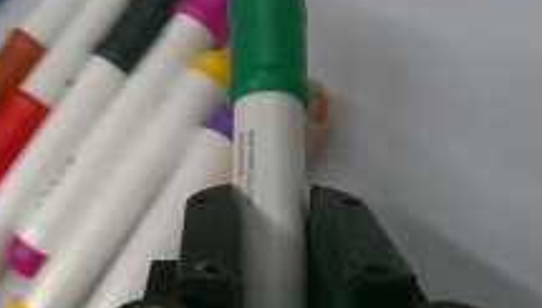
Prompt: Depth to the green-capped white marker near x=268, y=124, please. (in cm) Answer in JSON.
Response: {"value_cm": 10.3}

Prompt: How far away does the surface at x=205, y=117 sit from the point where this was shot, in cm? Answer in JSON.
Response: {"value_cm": 15.7}

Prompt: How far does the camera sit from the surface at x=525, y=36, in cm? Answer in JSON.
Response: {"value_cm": 15.6}

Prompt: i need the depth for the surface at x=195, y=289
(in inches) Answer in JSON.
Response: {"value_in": 2.8}

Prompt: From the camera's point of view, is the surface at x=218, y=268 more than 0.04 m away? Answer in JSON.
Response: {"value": true}

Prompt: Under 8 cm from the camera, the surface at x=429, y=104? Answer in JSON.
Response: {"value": false}

